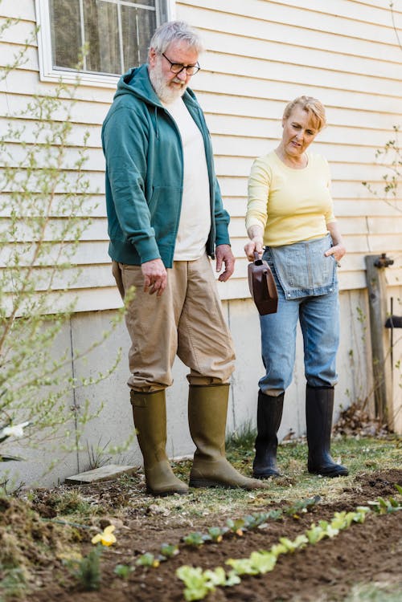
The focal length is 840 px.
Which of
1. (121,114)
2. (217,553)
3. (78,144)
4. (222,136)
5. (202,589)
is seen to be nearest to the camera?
(202,589)

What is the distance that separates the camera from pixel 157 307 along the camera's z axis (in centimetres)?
376

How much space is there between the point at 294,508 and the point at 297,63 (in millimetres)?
3576

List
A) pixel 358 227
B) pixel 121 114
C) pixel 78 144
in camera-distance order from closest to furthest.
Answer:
1. pixel 121 114
2. pixel 78 144
3. pixel 358 227

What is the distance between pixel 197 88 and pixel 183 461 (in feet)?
7.35

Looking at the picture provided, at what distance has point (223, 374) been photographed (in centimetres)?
398

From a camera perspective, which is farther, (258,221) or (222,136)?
(222,136)

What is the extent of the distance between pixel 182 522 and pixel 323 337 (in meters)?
1.35

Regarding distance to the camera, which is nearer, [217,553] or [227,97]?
[217,553]

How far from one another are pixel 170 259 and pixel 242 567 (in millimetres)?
1620

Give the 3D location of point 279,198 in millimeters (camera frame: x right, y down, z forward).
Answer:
(382, -500, 4113)

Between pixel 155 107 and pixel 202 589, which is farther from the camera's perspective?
pixel 155 107

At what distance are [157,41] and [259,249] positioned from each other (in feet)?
3.38

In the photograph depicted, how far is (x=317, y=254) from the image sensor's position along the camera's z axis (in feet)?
13.7

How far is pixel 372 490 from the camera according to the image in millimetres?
3723

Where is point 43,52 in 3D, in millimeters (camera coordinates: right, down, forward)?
(-805, -1274, 4320)

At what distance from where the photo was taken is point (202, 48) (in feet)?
12.3

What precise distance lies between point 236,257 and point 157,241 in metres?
1.65

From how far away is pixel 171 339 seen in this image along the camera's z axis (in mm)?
3795

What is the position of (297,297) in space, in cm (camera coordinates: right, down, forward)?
(48, -2, 415)

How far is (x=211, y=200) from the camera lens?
4.02 metres

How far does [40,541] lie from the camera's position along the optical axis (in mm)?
2834

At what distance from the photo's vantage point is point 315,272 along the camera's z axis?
163 inches
